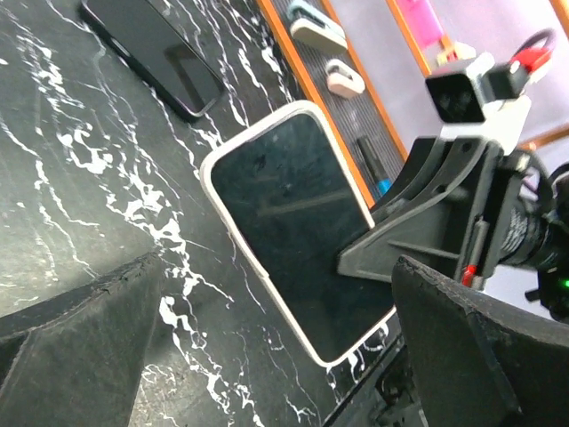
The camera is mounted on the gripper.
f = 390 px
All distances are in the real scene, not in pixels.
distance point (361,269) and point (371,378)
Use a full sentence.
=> A straight line from point (361,269) to point (371,378) would be 28.7 centimetres long.
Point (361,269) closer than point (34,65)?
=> Yes
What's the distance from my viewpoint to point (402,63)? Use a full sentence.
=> Relative to the camera, point (402,63) sits at a depth of 67.4 centimetres.
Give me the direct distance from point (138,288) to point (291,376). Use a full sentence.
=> As the crow flies, point (138,288) to point (291,376) is 29.6 centimetres.
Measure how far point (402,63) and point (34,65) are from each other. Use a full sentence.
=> In the real scene, point (402,63) and point (34,65) are separated by 56.6 centimetres, point to point.
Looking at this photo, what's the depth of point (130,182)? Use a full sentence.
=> Relative to the camera, point (130,182) sits at a depth of 33.4 centimetres.
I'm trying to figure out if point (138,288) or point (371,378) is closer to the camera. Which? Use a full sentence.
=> Depth-wise, of point (138,288) and point (371,378), the nearer is point (138,288).
